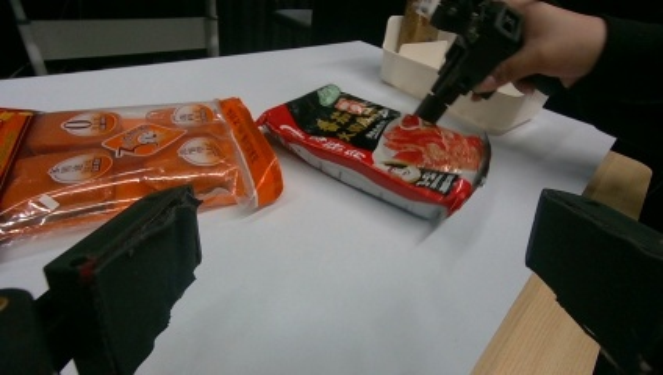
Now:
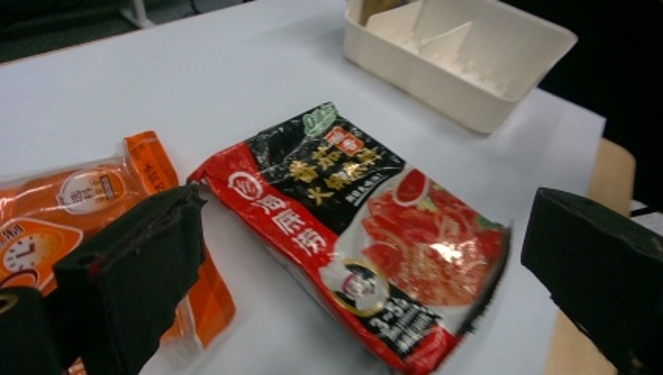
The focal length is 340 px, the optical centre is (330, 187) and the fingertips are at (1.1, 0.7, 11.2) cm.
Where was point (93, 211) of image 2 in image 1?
[191, 126]
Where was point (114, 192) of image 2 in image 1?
[207, 119]
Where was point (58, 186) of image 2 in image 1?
[172, 110]
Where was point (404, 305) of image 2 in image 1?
[433, 174]
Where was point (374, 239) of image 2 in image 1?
[397, 150]
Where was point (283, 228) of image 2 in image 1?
[333, 149]
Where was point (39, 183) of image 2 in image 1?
[160, 109]
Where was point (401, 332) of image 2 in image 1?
[437, 184]
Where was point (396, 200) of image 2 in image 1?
[403, 128]
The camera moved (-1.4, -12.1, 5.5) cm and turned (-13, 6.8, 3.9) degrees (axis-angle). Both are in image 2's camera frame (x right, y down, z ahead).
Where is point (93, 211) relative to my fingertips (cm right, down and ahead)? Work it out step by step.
Match in image 1: (191, 126)
Lens distortion: small
With the camera's turn undone = (191, 126) rotated by (13, -6.8, -3.9) degrees = (122, 48)
Disparity in y = 48 - 211 = -163 px
Pixels from centre = 48 - 187 = -139 px
Depth = (focal length · move down - pixels from centre · move ahead) / disparity = (340 · (-12.1) - (-139) · 5.5) / (-163) = (-4114 - (-764.5)) / (-163) = -3349.5 / (-163) = 20.5 cm
Right of the camera = (x - centre x) · depth / focal length = (93 - 330) · 20.5 / 340 = -14.3 cm
Down from the camera = (y - centre y) · depth / focal length = (211 - 187) · 20.5 / 340 = 1.4 cm
Offset = (right, down, depth) - fingertips = (-14.3, 1.4, 20.5) - (1.1, 0.7, 11.2) = (-15.4, 0.7, 9.3) cm
Between the fingers? no
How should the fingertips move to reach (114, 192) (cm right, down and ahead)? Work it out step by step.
Match in image 1: (207, 119)
Lens distortion: small
With the camera's turn undone = (207, 119) rotated by (13, -6.8, -3.9) degrees = (140, 38)
Disparity in y = 38 - 192 = -154 px
Pixels from centre = 38 - 187 = -149 px
Depth = (focal length · move down - pixels from centre · move ahead) / disparity = (340 · (-12.1) - (-149) · 5.5) / (-154) = (-4114 - (-819.5)) / (-154) = -3294.5 / (-154) = 21.4 cm
Right of the camera = (x - centre x) · depth / focal length = (114 - 330) · 21.4 / 340 = -13.6 cm
Down from the camera = (y - centre y) · depth / focal length = (192 - 187) · 21.4 / 340 = 0.3 cm
Offset = (right, down, depth) - fingertips = (-13.6, 0.3, 21.4) - (1.1, 0.7, 11.2) = (-14.7, -0.4, 10.2) cm
Between the fingers? no
